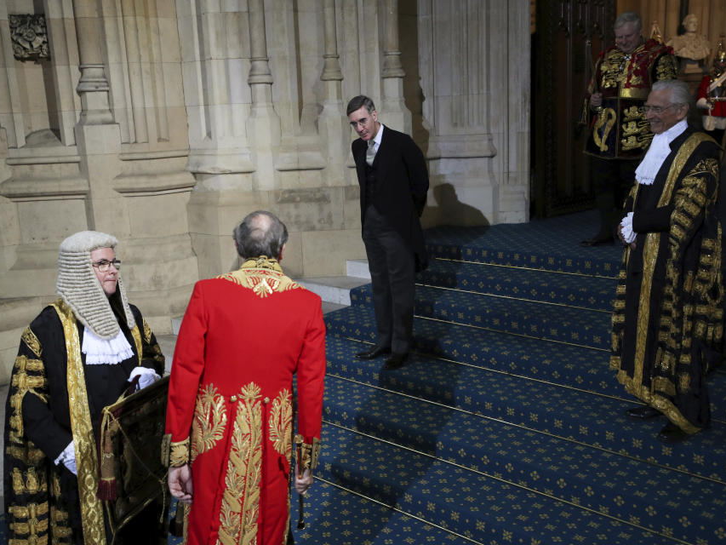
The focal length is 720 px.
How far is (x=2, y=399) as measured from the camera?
528cm

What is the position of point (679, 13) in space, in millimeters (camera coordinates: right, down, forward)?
(4870, -3989, 11219)

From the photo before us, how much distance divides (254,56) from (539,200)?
126 inches

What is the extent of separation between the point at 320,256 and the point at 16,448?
4.04m

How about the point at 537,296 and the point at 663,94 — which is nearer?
the point at 663,94

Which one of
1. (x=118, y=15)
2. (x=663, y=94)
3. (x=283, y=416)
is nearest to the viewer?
(x=283, y=416)

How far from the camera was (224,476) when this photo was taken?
2.39 metres

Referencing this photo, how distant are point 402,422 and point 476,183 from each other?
347cm

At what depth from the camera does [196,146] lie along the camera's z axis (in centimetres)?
640

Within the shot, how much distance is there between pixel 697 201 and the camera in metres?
3.38

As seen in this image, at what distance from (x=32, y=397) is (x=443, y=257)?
414cm

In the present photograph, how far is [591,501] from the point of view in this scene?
3.44 m

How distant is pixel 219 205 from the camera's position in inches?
243

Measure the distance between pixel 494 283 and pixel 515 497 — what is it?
84.1 inches

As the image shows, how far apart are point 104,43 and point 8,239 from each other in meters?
1.87

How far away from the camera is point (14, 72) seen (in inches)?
240

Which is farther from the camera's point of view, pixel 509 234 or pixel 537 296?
pixel 509 234

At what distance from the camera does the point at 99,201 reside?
20.0 ft

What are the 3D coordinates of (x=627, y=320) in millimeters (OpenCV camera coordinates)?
(1333, 242, 3667)

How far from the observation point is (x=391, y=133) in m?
4.48

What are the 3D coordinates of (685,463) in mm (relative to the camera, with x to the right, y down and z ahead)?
(1540, 912, 3482)

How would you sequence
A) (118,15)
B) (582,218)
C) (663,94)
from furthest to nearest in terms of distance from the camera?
(582,218)
(118,15)
(663,94)

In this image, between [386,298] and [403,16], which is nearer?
[386,298]
